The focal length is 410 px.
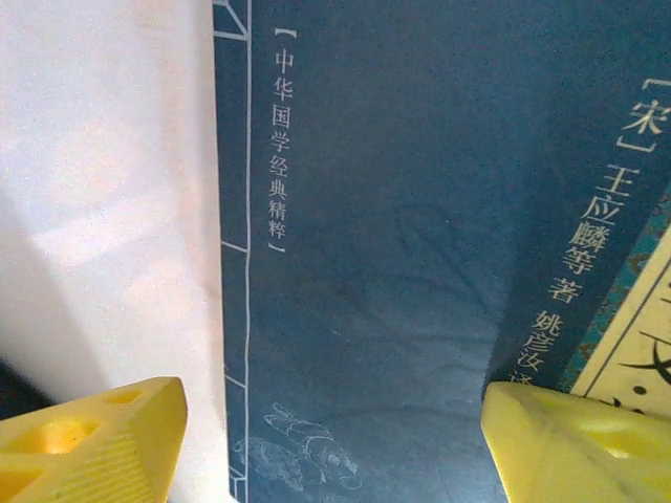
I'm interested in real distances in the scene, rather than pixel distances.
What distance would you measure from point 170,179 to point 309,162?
50 mm

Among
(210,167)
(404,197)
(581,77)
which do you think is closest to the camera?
(581,77)

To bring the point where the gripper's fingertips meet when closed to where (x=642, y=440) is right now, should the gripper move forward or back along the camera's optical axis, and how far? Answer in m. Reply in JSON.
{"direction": "back", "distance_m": 0.026}

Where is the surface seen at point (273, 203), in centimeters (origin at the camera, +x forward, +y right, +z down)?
(9.8, -1.4, -1.1)

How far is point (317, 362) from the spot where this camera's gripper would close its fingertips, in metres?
0.02

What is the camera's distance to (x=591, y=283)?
74mm

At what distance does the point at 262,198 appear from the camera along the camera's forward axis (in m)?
0.10

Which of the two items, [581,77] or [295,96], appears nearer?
[581,77]

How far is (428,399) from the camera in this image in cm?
10.1

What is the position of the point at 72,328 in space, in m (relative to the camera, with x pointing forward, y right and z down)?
(0.186, -0.119, 0.035)

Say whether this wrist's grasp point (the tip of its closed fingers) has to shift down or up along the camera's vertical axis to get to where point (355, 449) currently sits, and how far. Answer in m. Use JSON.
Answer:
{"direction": "down", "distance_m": 0.024}

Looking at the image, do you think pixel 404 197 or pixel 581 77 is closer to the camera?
pixel 581 77

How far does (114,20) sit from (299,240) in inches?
2.87

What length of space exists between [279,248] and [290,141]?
0.088 feet

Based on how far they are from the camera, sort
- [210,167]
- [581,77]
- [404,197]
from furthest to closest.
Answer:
[210,167] → [404,197] → [581,77]

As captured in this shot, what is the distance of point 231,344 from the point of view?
0.12m

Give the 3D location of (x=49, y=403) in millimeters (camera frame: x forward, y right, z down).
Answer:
(242, -168, 91)

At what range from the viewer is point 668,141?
6.1 cm

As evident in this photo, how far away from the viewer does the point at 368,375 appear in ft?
0.35

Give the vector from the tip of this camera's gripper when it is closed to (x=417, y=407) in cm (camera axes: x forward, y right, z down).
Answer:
(0.9, 2.0, 0.5)

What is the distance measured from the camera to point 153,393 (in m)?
0.08

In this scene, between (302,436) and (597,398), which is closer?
(597,398)

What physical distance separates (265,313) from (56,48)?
9.7cm

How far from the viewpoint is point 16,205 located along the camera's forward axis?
164 millimetres

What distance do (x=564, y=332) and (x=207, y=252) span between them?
9.4 cm

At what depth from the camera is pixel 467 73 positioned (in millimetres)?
70

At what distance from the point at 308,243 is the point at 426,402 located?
0.160 ft
